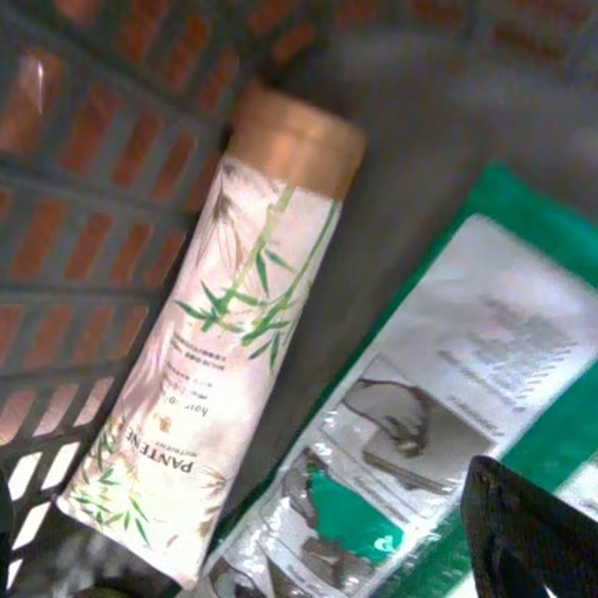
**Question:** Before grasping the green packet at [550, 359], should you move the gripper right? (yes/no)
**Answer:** Yes.

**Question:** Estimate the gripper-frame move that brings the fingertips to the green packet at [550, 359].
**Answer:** Right: 0.107 m, then down: 0.027 m, then forward: 0.085 m.

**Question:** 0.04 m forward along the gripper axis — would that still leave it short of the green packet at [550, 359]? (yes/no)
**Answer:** Yes.

